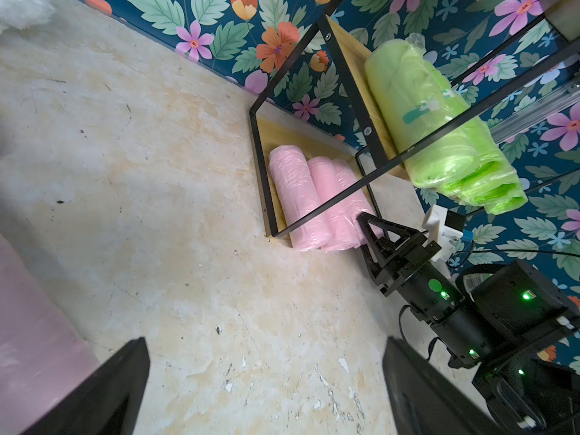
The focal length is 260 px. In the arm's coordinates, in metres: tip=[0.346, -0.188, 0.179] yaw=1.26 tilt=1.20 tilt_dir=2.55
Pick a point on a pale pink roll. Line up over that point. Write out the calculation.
Pale pink roll: pixel (287, 166)
Going straight down, the gripper lands at: (148, 383)
Gap right in the picture ≈ 0.102 m
Gap up in the picture ≈ 0.232 m
Picture right, in the arm's axes = (cos(yaw), sin(yaw)) = (cos(1.26), sin(1.26)) = (0.306, 0.952)
Picture up, in the arm's axes = (-sin(yaw), cos(yaw)) = (-0.952, 0.306)
Move = gap right * picture right + gap up * picture up = 0.102 * (0.306, 0.952) + 0.232 * (-0.952, 0.306) = (-0.190, 0.168) m
Target = tip + move = (0.346, -0.188) + (-0.190, 0.168) = (0.156, -0.020) m
Distance to move = sqrt((-0.190)^2 + 0.168^2) = 0.254 m
Lined up to begin with (within 0.02 m)? 0.254 >= 0.02, so no
